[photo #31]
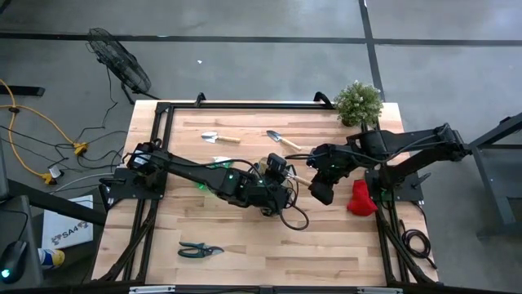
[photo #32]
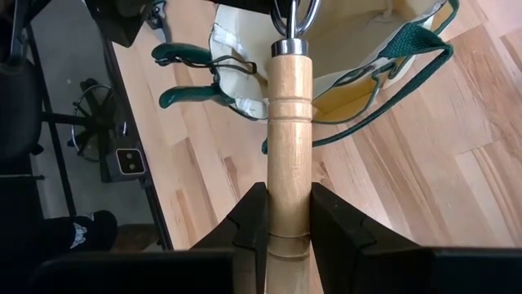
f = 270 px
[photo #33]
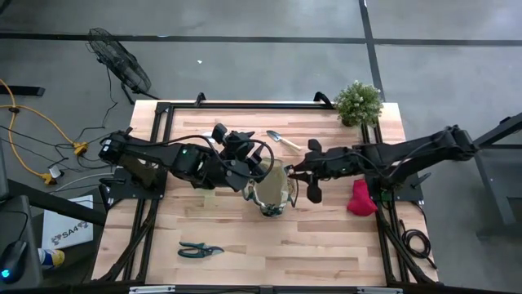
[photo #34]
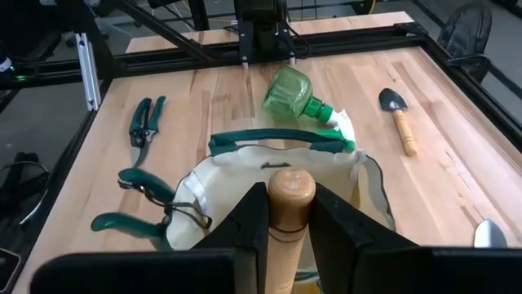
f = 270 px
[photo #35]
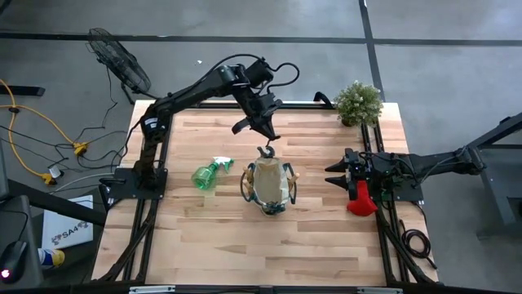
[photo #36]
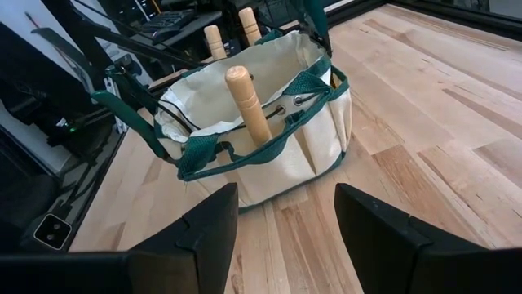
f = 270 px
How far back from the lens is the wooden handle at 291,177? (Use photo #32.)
The camera sees the wooden handle at 291,177 at a depth of 8.9 centimeters.
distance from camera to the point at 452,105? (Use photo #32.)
The distance between the lens and the point at 452,105 is 28.7 centimeters.
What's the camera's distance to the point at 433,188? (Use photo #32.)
Judging by eye, the point at 433,188 is 29.1 centimeters from the camera.
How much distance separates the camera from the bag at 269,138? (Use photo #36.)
The photo places the bag at 269,138 at a depth of 22.3 centimeters.
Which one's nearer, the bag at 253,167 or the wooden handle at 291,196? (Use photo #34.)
Weighing the bag at 253,167 against the wooden handle at 291,196 for camera distance, the nearer is the wooden handle.
